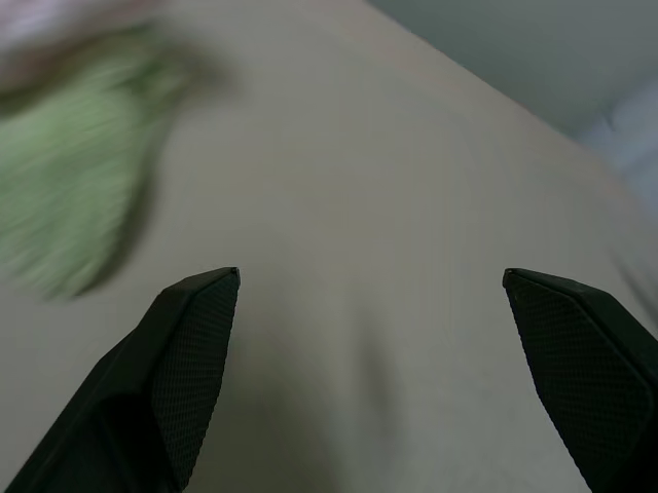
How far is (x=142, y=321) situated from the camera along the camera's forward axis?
69 mm

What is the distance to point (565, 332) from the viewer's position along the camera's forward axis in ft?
0.251

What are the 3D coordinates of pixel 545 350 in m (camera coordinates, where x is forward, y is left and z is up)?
(0.085, -0.045, -0.022)

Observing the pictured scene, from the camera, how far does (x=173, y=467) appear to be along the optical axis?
2.54 inches

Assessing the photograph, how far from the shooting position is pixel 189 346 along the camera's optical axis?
71mm

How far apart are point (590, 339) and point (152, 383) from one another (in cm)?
7.2

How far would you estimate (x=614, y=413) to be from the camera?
6.3cm

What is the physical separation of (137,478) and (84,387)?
1.6cm

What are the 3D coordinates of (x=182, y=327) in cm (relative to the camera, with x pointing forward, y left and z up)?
(6.9, 2.5, -1.3)

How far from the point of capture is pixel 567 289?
79mm

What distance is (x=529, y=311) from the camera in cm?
9.2

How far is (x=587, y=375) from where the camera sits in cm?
7.0

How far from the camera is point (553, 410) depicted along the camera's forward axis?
8.2cm

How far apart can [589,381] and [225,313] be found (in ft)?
0.243

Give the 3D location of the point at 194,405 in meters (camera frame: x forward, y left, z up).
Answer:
(0.074, 0.025, -0.029)
